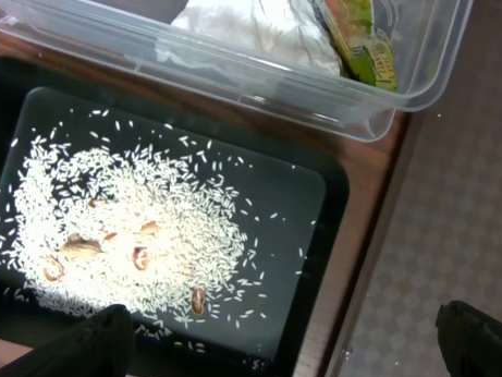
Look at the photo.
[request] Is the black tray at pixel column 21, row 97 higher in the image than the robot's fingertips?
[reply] yes
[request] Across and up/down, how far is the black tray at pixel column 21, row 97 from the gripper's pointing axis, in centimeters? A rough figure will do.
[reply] 20 left, 2 up
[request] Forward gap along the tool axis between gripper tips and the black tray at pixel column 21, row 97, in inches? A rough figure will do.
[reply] 8
